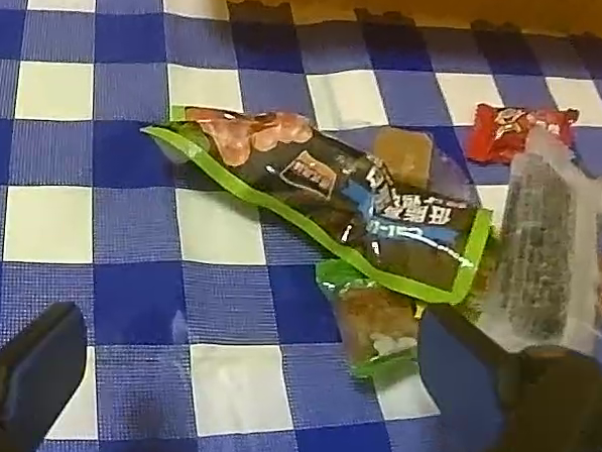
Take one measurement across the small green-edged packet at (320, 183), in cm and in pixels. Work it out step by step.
Actual span: about 2.9 cm
Edges: (297, 228), (341, 143)
Span in the image = sqrt((341 - 297)^2 + (228 - 143)^2) = 96 px
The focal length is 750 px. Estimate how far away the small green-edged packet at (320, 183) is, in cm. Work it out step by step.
Distance from the camera = focal length * actual span / span in the image = 750 * 2.9 / 96 = 22.7 cm
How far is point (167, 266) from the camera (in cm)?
22.6
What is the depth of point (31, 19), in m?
0.280
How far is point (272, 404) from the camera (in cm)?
20.4
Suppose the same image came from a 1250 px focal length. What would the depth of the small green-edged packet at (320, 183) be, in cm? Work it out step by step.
Distance from the camera = focal length * actual span / span in the image = 1250 * 2.9 / 96 = 37.8 cm
